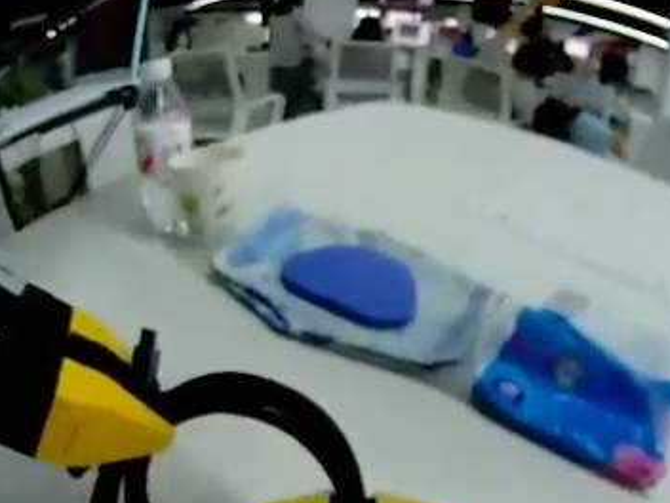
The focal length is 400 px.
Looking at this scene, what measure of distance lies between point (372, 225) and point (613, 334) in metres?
0.26

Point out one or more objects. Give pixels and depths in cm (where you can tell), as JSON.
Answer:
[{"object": "blue oval lid", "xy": [360, 286], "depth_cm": 29.3}, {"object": "blue packet", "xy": [577, 391], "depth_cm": 20.3}, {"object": "water bottle", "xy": [164, 149]}, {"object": "cable", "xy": [284, 406]}, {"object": "paper cup", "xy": [208, 189], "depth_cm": 33.7}]

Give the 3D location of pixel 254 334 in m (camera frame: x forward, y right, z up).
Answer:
(0.269, -0.056, -0.056)

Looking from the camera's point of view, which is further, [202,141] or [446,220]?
[202,141]

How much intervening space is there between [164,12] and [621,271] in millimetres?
5424

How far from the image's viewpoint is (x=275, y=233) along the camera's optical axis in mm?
352

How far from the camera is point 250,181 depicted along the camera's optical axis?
20.51 inches

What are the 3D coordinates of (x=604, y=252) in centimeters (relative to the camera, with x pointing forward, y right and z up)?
(38.5, 30.2, 1.0)

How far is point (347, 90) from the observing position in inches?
106.36

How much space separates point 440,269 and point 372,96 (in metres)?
2.63

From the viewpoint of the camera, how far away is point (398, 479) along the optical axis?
0.18 m

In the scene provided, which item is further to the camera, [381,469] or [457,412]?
[457,412]

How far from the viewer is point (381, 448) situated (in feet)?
0.63

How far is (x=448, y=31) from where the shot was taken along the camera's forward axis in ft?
10.57

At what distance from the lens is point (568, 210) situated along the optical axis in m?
0.48

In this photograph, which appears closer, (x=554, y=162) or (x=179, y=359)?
(x=179, y=359)

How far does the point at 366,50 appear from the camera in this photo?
8.412ft

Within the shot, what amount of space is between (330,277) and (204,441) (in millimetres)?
153
